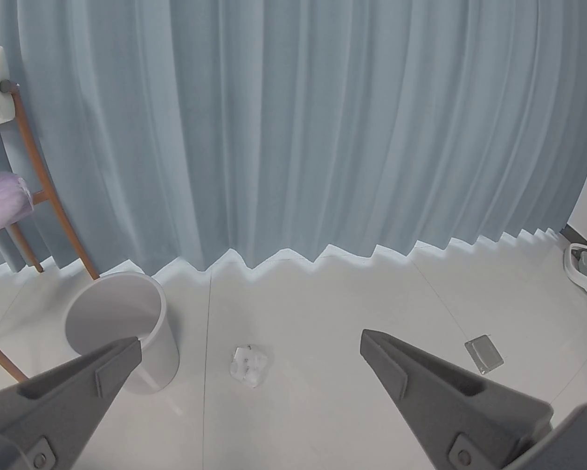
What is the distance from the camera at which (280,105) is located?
21.11 inches

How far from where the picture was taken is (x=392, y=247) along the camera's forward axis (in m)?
0.91

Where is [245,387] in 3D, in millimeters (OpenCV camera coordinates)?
(-100, 358, 509)

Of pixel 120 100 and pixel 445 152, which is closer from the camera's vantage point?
pixel 120 100

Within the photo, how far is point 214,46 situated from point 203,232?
0.50m

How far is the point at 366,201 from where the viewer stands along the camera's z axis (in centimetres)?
76.0

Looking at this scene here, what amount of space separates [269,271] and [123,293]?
457mm

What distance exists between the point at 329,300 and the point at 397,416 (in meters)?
0.36

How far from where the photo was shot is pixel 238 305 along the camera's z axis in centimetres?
69.4

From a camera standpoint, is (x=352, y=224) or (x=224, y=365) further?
(x=352, y=224)

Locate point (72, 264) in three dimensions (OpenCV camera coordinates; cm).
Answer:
(-88.3, 13.6, 72.8)

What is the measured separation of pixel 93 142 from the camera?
1.613 feet

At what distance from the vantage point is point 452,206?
0.82 metres

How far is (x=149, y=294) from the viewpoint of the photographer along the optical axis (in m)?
0.51

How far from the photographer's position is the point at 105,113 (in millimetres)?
414

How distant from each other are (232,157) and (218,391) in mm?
595

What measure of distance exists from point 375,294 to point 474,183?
0.53 metres

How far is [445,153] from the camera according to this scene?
0.68 m

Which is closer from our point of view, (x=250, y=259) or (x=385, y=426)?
(x=385, y=426)

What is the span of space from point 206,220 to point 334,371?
53.3cm

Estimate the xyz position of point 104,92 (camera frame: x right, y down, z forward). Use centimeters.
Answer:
(-42.1, -32.7, 39.1)
